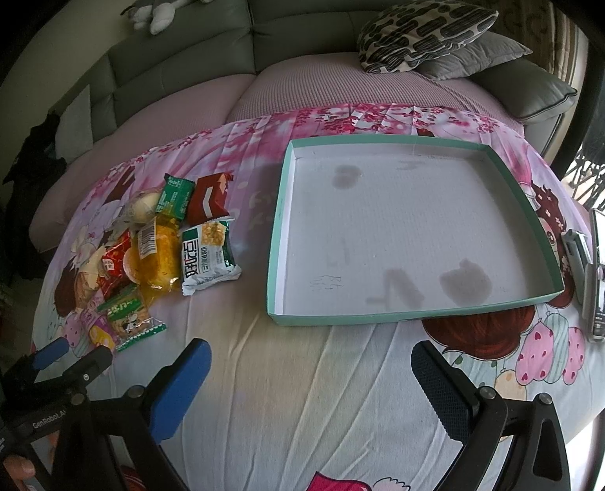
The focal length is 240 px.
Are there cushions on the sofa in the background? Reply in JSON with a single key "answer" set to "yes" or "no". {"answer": "yes"}
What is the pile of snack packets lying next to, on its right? A large, shallow box
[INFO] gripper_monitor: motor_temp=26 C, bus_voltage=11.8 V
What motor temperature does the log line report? The log line reports a motor temperature of 26 C.
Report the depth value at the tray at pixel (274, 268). 20.3 cm
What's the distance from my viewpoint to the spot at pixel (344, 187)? 27.7 cm
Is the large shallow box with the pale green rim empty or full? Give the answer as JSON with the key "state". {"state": "empty"}
